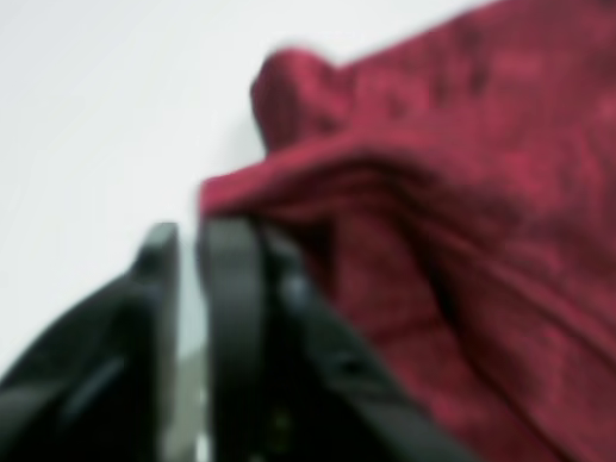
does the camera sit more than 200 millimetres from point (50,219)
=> No.
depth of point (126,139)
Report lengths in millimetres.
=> Approximately 175 millimetres.
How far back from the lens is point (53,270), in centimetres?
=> Approximately 16.7 centimetres.
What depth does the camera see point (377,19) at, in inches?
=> Approximately 6.8 inches.
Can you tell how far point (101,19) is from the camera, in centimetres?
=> Approximately 18.8 centimetres.
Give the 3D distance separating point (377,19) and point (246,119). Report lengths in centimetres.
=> Approximately 4.0 centimetres.
